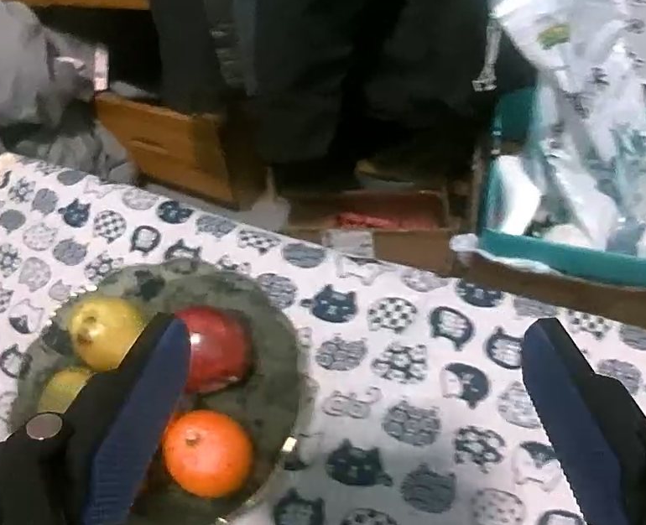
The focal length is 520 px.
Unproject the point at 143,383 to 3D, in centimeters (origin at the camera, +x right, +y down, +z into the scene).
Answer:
(-3.5, 2.4, 9.5)

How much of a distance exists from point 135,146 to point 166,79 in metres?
0.345

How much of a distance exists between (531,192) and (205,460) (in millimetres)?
461

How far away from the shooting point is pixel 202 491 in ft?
1.061

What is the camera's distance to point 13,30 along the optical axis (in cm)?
72.9

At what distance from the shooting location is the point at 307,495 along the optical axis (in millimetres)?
333

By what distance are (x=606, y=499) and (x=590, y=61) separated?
578 millimetres

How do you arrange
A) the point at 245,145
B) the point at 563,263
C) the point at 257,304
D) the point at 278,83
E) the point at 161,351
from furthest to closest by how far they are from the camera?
the point at 245,145
the point at 278,83
the point at 563,263
the point at 257,304
the point at 161,351

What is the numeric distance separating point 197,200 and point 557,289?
732mm

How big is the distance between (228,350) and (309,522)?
136 millimetres

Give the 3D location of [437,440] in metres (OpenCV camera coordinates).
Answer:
(0.079, 0.129, 0.350)

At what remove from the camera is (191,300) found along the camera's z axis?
18.23 inches

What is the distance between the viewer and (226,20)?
0.581 meters

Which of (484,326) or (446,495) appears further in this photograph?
(484,326)

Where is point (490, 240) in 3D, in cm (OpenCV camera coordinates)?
(17.2, -2.1, 51.5)

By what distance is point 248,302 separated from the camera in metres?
0.449

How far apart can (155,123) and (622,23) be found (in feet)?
2.638

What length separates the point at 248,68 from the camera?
0.605m

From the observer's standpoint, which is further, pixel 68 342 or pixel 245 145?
pixel 245 145

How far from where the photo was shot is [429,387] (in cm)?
37.3

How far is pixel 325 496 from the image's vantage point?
1.082 feet

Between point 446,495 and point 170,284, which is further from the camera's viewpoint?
point 170,284

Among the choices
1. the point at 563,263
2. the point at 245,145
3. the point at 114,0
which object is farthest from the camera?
the point at 245,145
